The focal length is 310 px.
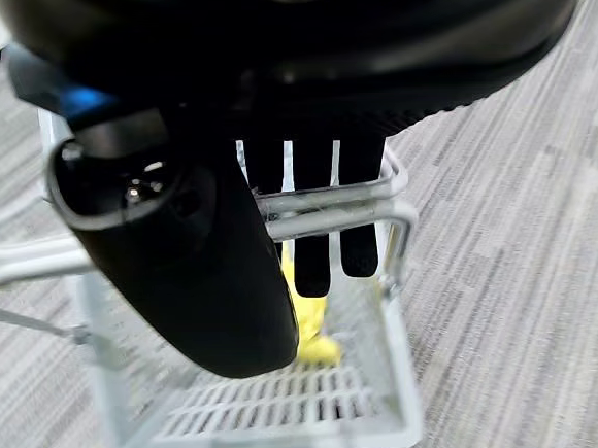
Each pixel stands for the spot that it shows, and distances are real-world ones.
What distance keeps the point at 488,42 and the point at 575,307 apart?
776mm

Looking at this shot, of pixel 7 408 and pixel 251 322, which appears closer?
pixel 251 322

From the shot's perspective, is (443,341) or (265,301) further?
(443,341)

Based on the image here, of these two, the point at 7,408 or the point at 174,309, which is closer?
the point at 174,309

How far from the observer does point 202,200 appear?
0.055 meters

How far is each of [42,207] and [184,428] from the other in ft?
3.408

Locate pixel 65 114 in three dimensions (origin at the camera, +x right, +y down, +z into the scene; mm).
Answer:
(-42, -20, 55)

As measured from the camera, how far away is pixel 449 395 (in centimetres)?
54.7

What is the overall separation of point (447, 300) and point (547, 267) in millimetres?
224

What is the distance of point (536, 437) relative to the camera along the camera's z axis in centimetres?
49.9

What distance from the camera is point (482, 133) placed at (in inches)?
35.58

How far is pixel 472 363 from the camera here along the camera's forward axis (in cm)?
57.2

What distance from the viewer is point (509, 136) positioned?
0.885 m

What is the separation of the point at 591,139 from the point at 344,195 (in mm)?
1086

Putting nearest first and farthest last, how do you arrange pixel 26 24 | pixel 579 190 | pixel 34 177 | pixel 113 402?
pixel 26 24 → pixel 113 402 → pixel 579 190 → pixel 34 177

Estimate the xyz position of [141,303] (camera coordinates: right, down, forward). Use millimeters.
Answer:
(-32, 16, 61)

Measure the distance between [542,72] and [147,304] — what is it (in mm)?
1356

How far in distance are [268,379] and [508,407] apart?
18.80 inches

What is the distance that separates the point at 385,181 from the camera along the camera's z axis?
9.9 centimetres

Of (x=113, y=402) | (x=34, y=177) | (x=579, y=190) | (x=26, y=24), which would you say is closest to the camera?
(x=26, y=24)

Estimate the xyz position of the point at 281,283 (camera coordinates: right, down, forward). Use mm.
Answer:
(-4, 15, 76)

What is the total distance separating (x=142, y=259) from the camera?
0.177ft

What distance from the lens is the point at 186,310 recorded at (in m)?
0.063
